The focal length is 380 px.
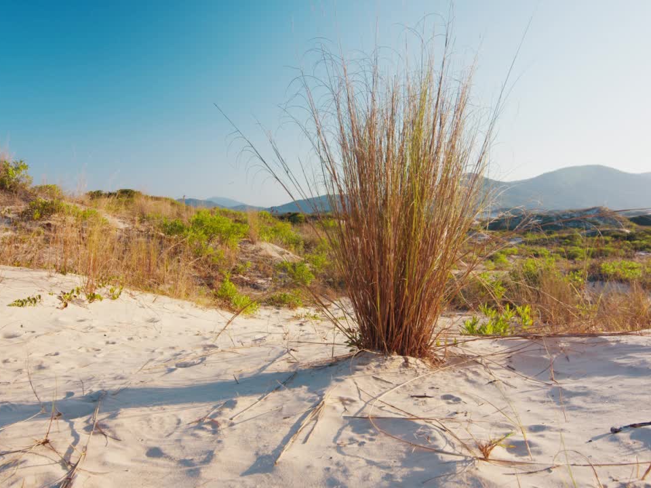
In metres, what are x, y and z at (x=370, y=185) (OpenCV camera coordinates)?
(0.23, -0.30, 1.92)

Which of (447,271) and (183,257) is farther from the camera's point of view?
(183,257)

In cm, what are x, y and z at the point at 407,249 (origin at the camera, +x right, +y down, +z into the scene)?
(41, 3, 191)

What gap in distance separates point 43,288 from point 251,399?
3.05 metres

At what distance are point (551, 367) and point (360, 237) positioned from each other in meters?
1.20

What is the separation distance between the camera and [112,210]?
6925mm

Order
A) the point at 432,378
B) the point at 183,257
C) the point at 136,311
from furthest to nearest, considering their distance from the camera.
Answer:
1. the point at 183,257
2. the point at 136,311
3. the point at 432,378

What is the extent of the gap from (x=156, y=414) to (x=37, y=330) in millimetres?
1848

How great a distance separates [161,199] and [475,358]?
13.0 m

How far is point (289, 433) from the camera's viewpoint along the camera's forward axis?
1451 millimetres

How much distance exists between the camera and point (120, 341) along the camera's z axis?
9.22ft

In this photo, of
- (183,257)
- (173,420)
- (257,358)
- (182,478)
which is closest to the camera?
(182,478)

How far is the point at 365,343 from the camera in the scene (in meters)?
2.13

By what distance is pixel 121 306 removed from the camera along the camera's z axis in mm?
3669

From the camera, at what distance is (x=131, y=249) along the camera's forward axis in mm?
5813

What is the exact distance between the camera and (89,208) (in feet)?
23.3

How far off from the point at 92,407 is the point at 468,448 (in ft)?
5.25

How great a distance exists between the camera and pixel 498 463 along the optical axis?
47.2 inches

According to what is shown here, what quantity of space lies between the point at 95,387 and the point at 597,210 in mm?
2908

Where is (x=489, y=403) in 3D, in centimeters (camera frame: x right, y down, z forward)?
(72, 70, 167)

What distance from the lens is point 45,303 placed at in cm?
327

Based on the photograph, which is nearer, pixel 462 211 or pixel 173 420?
pixel 173 420

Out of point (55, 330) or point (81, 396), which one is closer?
point (81, 396)
